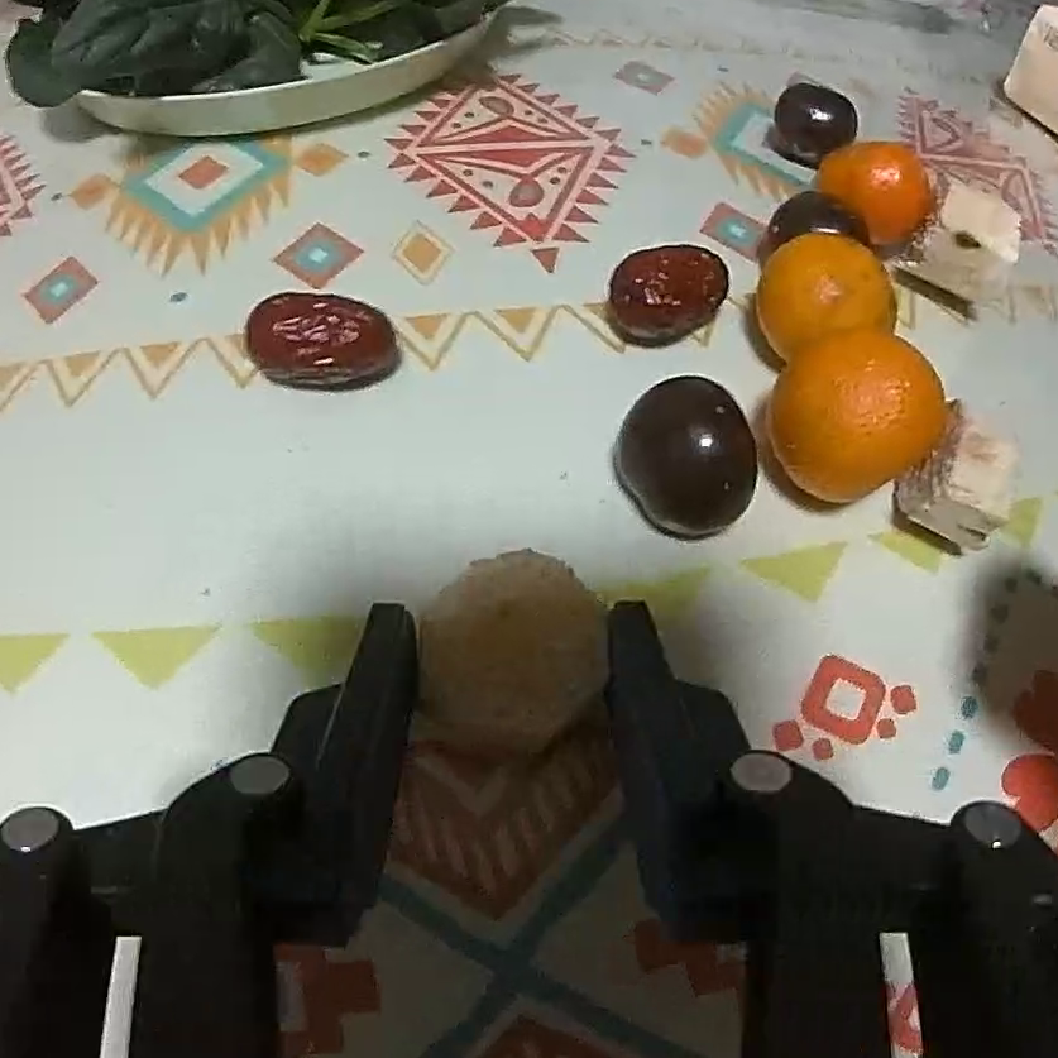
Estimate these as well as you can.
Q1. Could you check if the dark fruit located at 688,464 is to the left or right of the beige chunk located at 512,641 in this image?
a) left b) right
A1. b)

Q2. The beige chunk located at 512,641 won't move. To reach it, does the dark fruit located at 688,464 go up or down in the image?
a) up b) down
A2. b)

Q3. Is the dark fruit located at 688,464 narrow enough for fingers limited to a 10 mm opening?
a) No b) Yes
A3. a)

